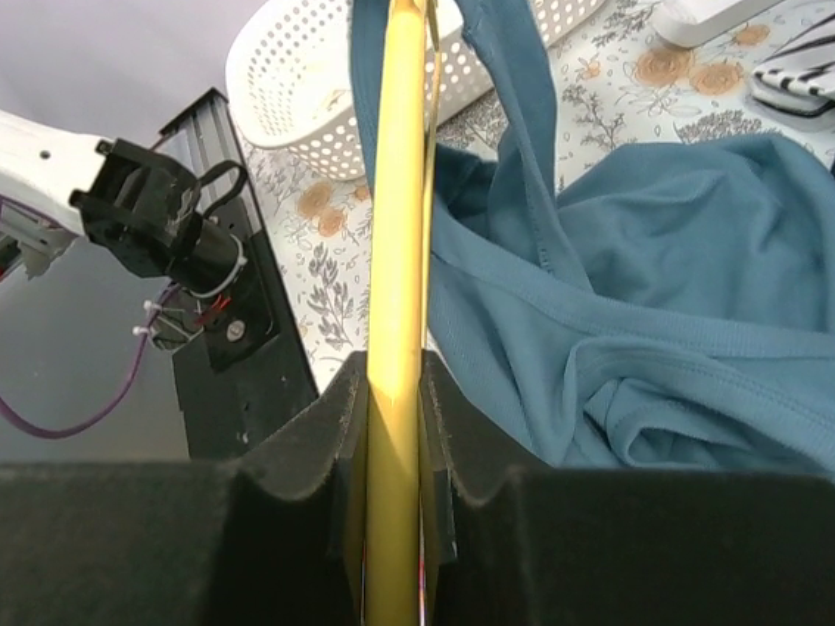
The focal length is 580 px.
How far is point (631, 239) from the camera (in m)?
0.327
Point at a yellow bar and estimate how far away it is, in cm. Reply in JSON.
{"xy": [392, 535], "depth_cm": 10.9}
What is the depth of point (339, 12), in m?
0.599
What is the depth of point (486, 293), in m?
0.283
